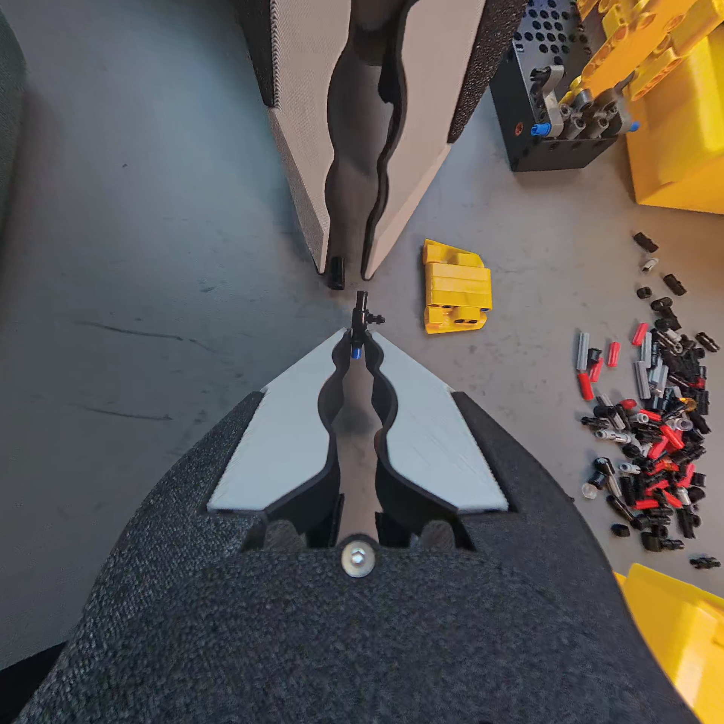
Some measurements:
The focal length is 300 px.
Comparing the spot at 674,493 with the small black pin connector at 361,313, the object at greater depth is the spot at 674,493.
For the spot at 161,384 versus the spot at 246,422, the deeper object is the spot at 161,384.
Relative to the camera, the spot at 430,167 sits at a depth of 0.121 m.
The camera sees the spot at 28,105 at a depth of 0.143 m.
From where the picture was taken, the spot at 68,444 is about 0.129 m away.
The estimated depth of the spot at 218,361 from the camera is 0.146 m.
